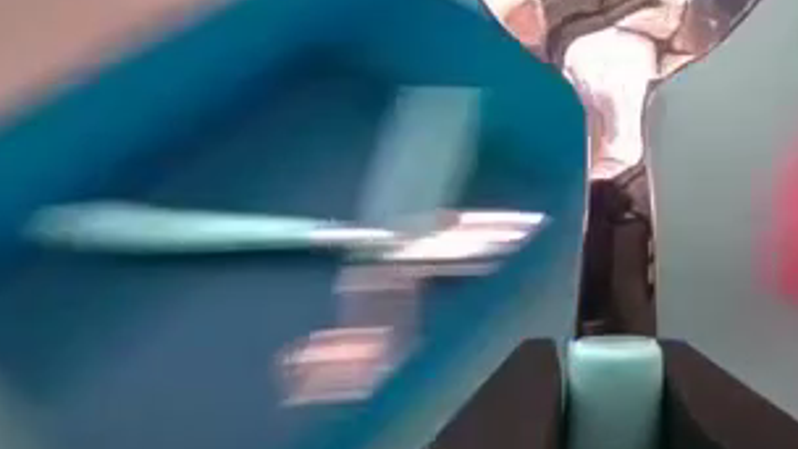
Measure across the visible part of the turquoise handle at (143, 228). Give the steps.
Real size ~ 13.2 cm
Edge pixels: (30, 222), (347, 241)
Size in pixels = sqrt((347 - 30)**2 + (241 - 222)**2) = 318 px
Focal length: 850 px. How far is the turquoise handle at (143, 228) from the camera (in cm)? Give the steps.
Depth = focal length * real size / size in pixels = 850 * 13.2 / 318 = 35.3 cm
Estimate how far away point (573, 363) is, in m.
0.093
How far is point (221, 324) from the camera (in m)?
0.346
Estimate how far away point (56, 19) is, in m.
1.773
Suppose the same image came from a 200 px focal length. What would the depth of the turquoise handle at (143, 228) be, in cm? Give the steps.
Depth = focal length * real size / size in pixels = 200 * 13.2 / 318 = 8.3 cm
